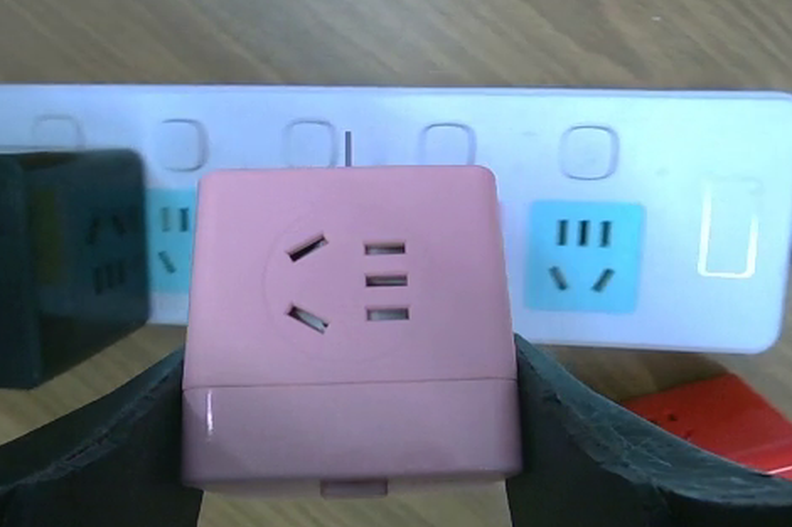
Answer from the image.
[request] If you scanned the image starting at its left edge, which would you reach last, the white power strip or the pink cube plug?
(A) the pink cube plug
(B) the white power strip
[reply] B
[request] Is the strip of image to the left of the white power strip wider than the strip to its right?
(A) no
(B) yes
[reply] B
[request] Would a stick that only spans the distance from the camera to the white power strip be long enough to touch the pink cube plug from the camera?
(A) no
(B) yes
[reply] B
